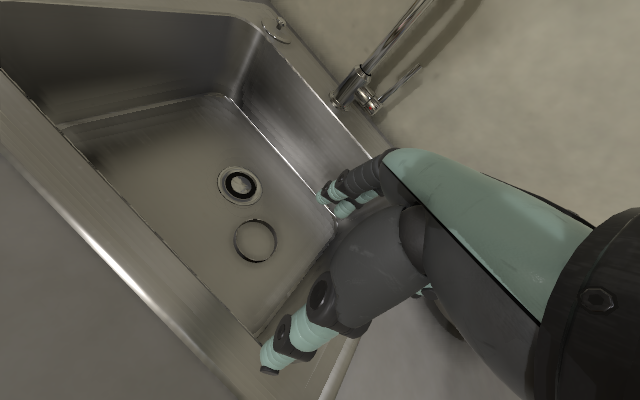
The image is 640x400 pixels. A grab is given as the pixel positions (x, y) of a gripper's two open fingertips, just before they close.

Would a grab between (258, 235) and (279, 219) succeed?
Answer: Yes

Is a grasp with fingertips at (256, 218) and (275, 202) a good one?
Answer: No

